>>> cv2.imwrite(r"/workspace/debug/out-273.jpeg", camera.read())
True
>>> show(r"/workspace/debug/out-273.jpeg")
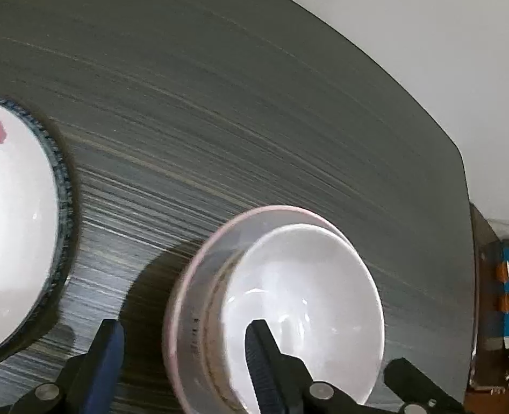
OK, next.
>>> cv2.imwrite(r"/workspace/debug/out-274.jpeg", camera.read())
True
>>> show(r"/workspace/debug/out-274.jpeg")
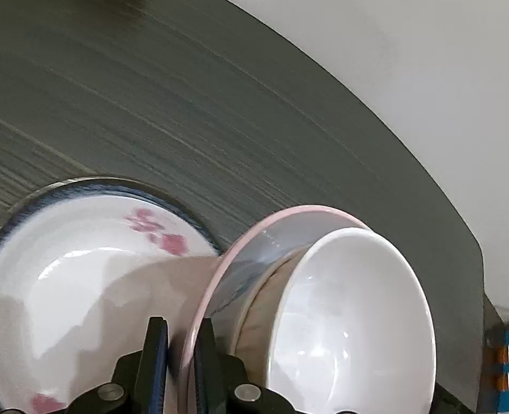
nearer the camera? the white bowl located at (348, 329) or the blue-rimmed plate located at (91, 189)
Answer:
white bowl
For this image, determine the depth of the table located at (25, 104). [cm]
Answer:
23.5
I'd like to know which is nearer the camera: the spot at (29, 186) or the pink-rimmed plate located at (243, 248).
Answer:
pink-rimmed plate located at (243, 248)
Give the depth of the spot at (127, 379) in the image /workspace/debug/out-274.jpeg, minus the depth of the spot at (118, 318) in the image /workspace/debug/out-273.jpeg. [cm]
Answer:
-12.9
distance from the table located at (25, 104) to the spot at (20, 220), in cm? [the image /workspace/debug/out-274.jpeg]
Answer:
13.0
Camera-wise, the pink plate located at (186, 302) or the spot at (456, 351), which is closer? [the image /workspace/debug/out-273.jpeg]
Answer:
pink plate located at (186, 302)
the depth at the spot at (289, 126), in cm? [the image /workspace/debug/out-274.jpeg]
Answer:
41.6
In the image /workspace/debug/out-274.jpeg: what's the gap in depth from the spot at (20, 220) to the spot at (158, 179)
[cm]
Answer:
11.1
